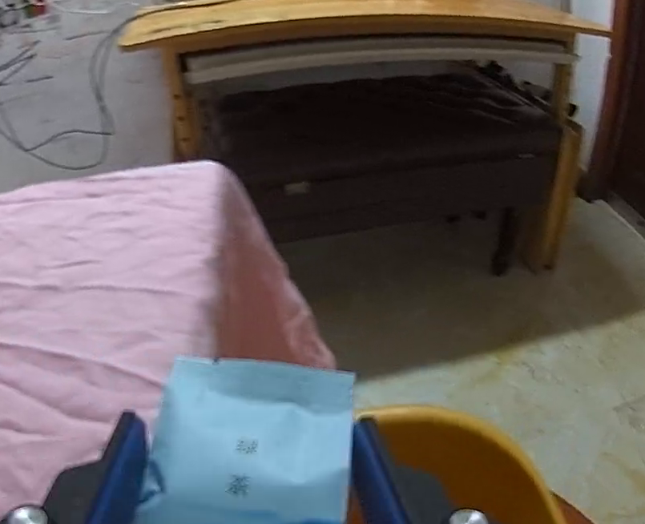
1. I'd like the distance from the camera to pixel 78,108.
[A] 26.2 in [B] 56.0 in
B
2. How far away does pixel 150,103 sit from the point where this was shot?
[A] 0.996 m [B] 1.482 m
B
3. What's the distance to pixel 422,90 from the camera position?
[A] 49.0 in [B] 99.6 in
A
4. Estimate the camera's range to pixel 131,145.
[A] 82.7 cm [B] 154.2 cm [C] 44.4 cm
B
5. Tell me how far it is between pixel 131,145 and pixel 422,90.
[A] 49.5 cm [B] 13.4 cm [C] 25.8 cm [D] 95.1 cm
D
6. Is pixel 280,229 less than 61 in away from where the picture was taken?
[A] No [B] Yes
B
